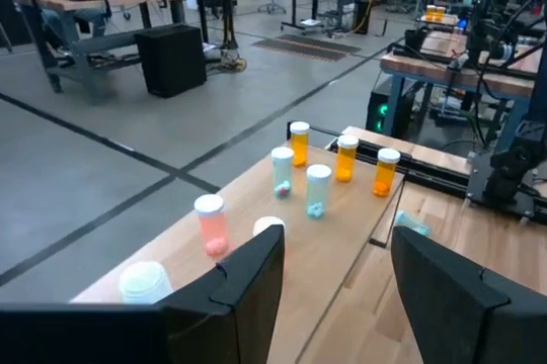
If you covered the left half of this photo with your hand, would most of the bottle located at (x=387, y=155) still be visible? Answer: Yes.
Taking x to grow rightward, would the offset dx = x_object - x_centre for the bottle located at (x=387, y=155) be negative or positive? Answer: Positive.
